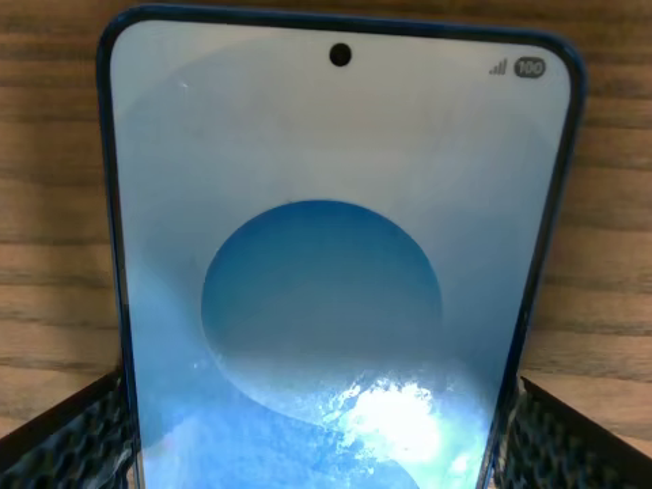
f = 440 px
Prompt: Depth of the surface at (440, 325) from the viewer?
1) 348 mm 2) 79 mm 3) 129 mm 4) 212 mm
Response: 2) 79 mm

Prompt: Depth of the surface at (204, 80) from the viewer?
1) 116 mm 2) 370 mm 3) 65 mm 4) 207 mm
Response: 3) 65 mm

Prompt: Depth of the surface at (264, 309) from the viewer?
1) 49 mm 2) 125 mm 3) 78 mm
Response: 3) 78 mm

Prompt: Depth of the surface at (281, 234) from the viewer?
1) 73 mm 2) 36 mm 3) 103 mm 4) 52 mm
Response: 1) 73 mm

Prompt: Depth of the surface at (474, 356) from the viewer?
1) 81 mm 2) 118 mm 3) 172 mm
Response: 1) 81 mm

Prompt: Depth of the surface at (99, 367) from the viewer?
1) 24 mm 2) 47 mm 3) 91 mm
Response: 3) 91 mm

